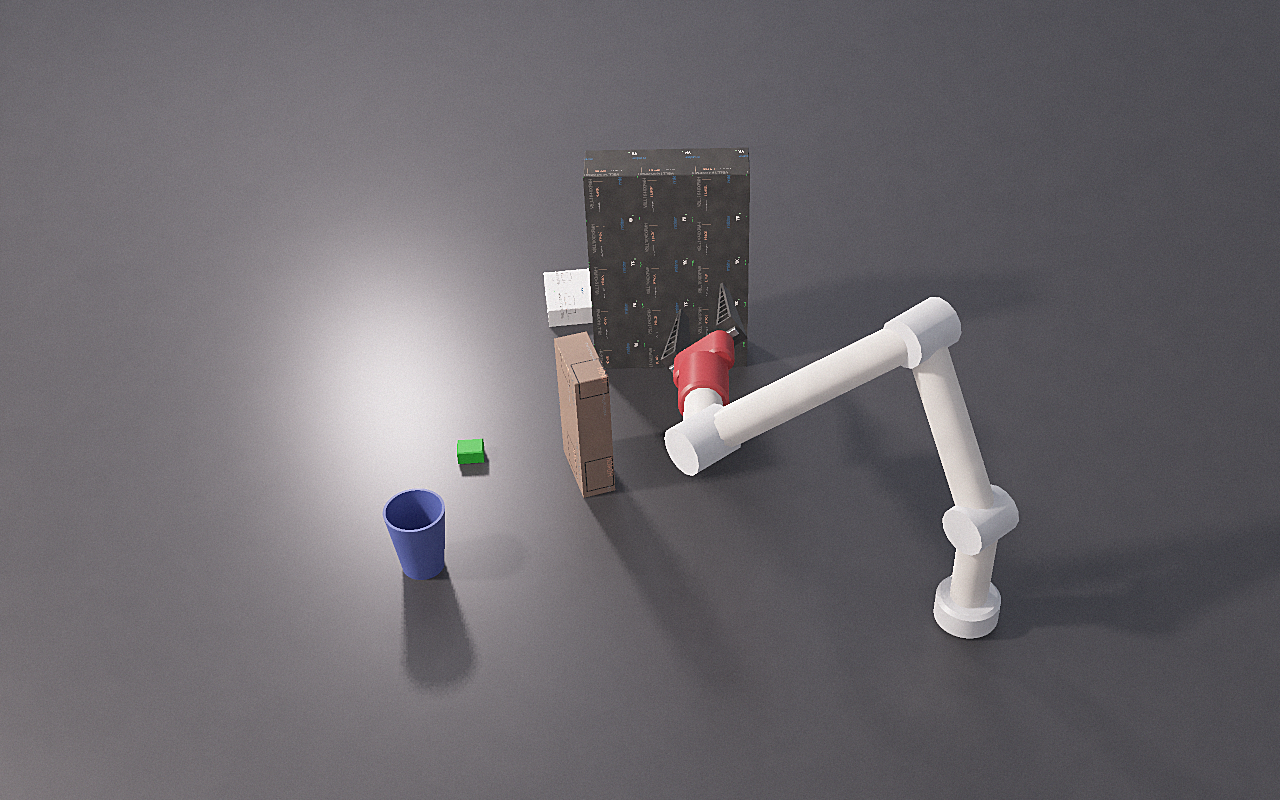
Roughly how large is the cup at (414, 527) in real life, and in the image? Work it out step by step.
True size: about 10.0 cm
Opposite edges: (414, 488), (414, 578)
Size in pixels = 578 - 488 = 90 px
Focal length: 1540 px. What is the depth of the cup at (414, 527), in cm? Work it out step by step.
Depth = focal length * true size / size in pixels = 1540 * 10.0 / 90 = 171.1 cm
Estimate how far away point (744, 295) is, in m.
1.912
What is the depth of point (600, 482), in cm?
180.3
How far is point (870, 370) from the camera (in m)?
1.488
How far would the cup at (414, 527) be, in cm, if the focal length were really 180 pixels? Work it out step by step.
Depth = focal length * true size / size in pixels = 180 * 10.0 / 90 = 20.0 cm
